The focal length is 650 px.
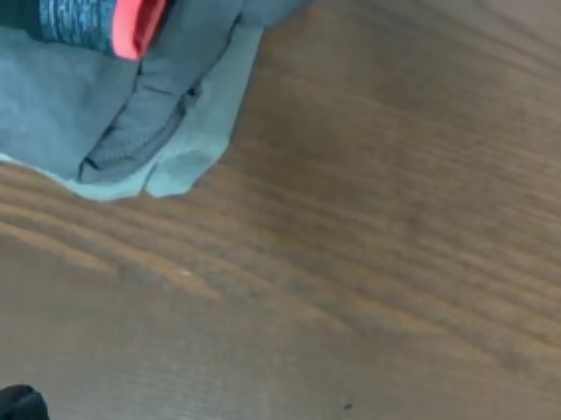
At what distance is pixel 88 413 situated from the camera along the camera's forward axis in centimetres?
34.7

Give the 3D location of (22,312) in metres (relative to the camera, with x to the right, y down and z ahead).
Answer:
(-0.134, 0.053, 0.358)

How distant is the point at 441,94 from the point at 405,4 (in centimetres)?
6.7

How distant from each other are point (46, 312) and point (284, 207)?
13.9cm

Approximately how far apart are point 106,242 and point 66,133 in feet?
0.241

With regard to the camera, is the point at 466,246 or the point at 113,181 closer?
the point at 113,181

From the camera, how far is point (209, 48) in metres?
0.366

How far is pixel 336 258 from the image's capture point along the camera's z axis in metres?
0.373

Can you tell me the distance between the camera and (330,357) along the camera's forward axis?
359 mm

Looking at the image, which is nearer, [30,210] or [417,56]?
[30,210]

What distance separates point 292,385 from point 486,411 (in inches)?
4.37

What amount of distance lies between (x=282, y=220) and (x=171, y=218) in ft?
0.205

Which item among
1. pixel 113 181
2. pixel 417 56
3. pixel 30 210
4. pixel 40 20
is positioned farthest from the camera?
pixel 417 56

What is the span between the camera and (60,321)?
0.357m

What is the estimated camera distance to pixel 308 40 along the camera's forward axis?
407 mm

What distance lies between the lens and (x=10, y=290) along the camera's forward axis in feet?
1.181

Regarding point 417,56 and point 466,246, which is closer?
point 466,246

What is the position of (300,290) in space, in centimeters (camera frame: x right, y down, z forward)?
(1.2, 4.5, 36.8)

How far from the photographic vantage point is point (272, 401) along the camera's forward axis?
35.2 centimetres

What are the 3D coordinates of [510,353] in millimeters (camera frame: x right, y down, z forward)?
(134, 84, 365)

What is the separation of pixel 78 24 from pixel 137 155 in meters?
0.072

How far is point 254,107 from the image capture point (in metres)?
0.393

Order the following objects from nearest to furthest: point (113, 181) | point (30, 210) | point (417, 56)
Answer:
point (113, 181)
point (30, 210)
point (417, 56)
